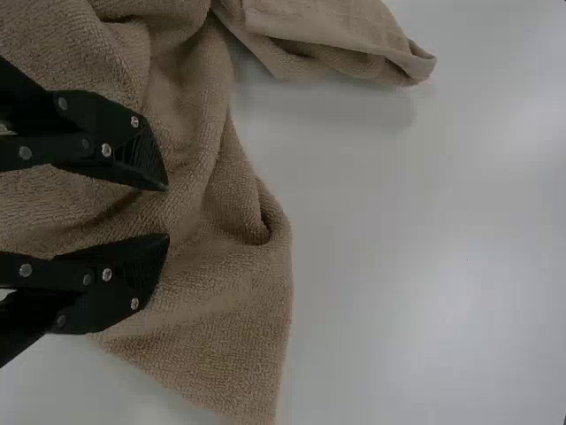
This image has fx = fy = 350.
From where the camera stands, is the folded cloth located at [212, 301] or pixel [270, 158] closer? folded cloth located at [212, 301]
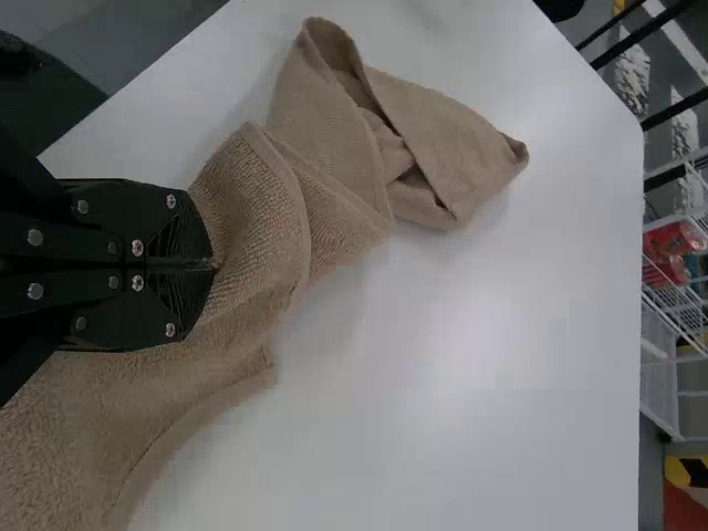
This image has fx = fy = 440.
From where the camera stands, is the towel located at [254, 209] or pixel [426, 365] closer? towel located at [254, 209]
